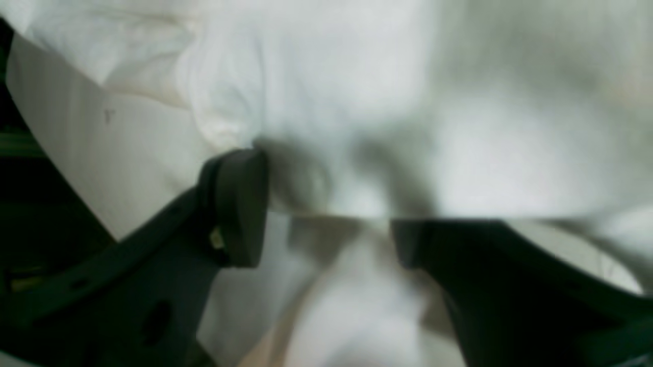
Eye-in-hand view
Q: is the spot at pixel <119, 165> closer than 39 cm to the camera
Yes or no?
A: Yes
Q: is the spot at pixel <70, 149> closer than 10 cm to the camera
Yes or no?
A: No
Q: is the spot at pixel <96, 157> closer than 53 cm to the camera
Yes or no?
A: Yes
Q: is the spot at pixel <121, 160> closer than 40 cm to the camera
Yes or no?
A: Yes
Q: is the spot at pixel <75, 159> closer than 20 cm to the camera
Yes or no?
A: No
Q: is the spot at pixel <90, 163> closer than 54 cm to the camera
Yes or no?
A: Yes
